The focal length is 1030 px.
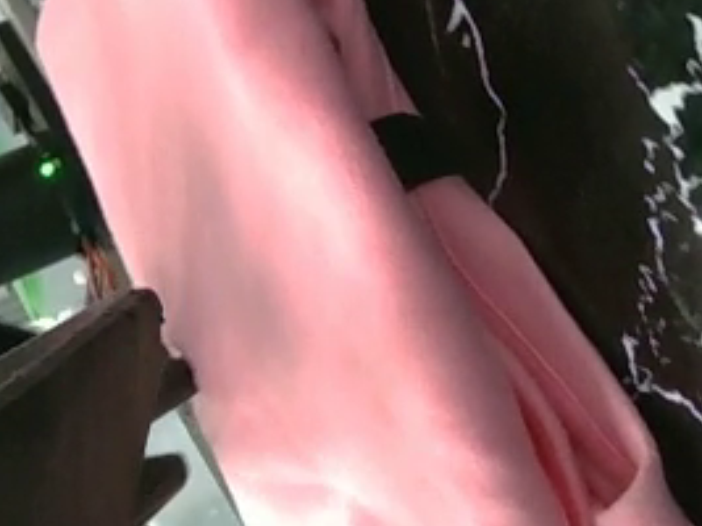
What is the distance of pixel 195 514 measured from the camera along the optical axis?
0.683m

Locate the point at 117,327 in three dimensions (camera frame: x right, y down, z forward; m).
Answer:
(-0.029, 0.008, 0.134)

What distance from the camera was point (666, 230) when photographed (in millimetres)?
158

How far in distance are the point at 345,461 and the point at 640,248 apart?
0.295 feet

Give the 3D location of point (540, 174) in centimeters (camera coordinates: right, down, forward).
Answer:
(3.4, -1.6, 18.3)

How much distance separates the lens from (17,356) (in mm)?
116

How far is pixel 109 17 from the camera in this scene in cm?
23.4

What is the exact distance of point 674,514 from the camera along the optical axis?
0.179 metres

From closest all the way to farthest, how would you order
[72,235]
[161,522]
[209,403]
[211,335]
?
[211,335] → [209,403] → [72,235] → [161,522]

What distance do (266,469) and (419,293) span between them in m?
0.123

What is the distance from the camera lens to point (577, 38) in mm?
157

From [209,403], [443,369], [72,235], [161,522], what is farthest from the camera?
[161,522]

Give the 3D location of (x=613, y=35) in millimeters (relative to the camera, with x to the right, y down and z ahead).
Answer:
(39, -34, 149)

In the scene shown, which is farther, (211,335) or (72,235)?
(72,235)

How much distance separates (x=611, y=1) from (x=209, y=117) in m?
0.089

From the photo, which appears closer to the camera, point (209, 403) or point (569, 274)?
point (569, 274)

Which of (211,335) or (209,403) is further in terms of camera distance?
(209,403)

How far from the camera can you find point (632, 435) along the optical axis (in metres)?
0.181

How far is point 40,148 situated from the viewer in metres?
0.529

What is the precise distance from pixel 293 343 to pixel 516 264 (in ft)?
0.181

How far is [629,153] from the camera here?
0.159 meters

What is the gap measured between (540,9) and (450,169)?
46 mm

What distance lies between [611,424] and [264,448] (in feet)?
0.380
